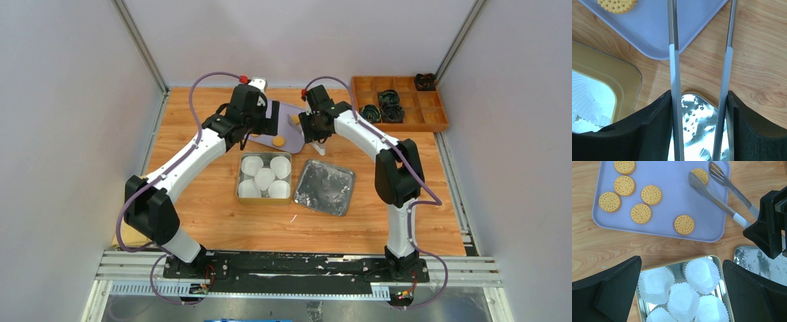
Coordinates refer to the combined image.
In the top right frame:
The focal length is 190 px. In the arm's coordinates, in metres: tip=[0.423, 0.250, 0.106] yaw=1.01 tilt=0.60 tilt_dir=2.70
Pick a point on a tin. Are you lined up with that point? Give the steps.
Tin: at (591, 57)
Going straight down, the gripper lands at: (708, 68)
Gap right in the picture: about -0.127 m
Gap up in the picture: about 0.016 m
Picture right, in the arm's axes = (cos(yaw), sin(yaw)) = (cos(1.01), sin(1.01)) = (0.532, 0.847)
Picture up, in the arm's axes = (-sin(yaw), cos(yaw)) = (-0.847, 0.532)
Move = gap right * picture right + gap up * picture up = -0.127 * (0.532, 0.847) + 0.016 * (-0.847, 0.532) = (-0.081, -0.099) m
New position = tip + move = (0.423, 0.250) + (-0.081, -0.099) = (0.342, 0.151) m
Length of the move = sqrt((-0.081)^2 + (-0.099)^2) = 0.128 m
Lined up (within 0.02 m)? 0.128 >= 0.02, so no
